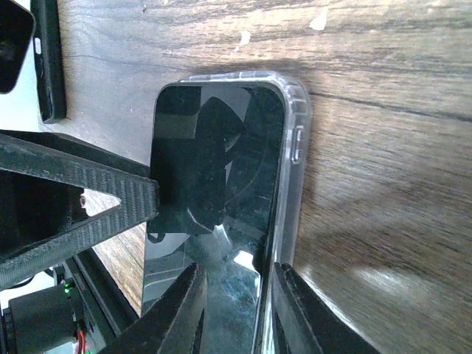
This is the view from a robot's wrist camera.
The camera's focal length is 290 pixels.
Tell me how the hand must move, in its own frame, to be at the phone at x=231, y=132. left: 0.3 centimeters; up: 4.2 centimeters; forward: 2.9 centimeters
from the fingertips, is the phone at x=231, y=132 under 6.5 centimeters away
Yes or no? yes
